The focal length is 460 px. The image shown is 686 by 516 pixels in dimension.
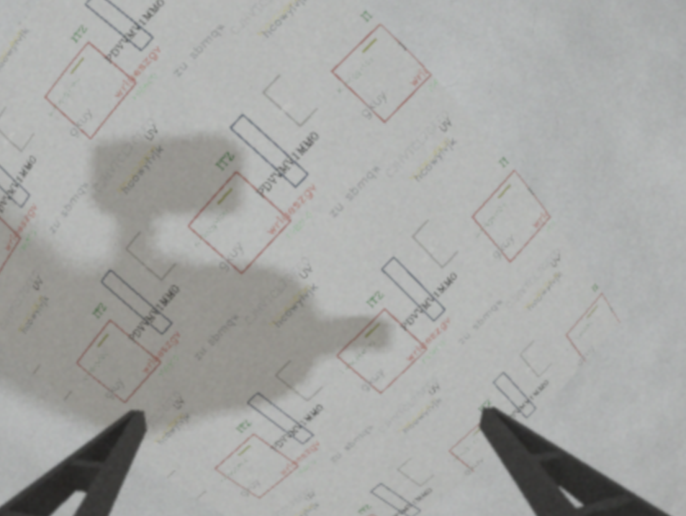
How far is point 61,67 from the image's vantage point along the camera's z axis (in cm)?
14.6

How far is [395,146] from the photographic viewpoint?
17.5 cm

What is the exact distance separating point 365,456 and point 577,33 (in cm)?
21.8

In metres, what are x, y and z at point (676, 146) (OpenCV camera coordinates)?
(0.178, -0.059, 0.196)

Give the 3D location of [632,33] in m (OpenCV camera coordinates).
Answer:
(0.146, -0.110, 0.180)

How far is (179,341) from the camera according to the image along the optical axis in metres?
0.18

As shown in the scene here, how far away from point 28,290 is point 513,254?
209 millimetres

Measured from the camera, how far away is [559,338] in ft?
0.68

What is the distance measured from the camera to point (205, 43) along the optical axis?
0.507 ft

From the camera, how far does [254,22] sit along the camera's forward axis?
0.511 feet

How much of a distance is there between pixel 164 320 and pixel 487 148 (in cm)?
14.9

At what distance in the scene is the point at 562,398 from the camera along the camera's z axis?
21.6cm

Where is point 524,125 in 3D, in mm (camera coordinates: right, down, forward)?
(78, -56, 181)

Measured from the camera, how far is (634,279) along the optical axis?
0.21m

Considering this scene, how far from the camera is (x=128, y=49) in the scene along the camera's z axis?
0.15 metres
